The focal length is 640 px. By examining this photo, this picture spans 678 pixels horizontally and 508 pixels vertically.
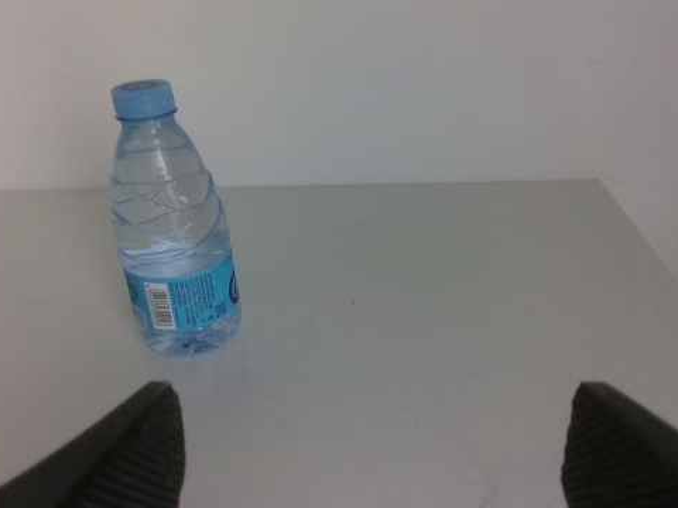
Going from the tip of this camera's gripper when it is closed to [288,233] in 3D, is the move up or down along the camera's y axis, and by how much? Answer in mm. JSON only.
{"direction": "up", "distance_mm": 51}

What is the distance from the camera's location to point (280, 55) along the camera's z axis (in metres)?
0.571

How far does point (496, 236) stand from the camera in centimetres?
54.1

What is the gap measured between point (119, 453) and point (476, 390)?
0.991ft

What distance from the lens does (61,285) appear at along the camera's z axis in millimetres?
495

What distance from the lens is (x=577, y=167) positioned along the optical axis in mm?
621

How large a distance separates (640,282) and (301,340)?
250 mm

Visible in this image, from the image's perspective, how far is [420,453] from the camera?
0.324 metres

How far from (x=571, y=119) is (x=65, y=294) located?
464 mm

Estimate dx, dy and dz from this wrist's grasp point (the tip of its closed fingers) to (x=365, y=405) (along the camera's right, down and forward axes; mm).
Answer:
(8, 53, 239)

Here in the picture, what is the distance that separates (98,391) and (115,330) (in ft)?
0.215

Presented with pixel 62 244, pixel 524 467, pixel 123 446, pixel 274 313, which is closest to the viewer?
pixel 123 446

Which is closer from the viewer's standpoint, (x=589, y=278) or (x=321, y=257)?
(x=589, y=278)

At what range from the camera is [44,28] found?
56.4 cm

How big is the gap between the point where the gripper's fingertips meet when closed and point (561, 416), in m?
0.257

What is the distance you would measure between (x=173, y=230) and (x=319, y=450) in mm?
147

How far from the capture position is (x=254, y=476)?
315 millimetres

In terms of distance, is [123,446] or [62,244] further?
[62,244]

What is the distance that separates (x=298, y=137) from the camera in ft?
2.004

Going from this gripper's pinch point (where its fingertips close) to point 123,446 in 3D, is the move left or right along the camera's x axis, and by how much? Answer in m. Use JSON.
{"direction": "left", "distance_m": 0.037}

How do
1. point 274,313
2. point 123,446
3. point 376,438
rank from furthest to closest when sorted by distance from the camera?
point 274,313 → point 376,438 → point 123,446

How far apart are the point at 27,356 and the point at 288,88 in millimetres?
319

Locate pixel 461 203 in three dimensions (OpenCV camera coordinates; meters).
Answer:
(0.116, -0.047, 0.605)

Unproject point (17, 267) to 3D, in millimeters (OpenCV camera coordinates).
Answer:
(-264, 11, 525)

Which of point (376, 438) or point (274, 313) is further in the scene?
point (274, 313)

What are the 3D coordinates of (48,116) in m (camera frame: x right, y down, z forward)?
(-0.275, -0.130, 0.606)

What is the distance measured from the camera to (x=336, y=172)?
2.063 feet
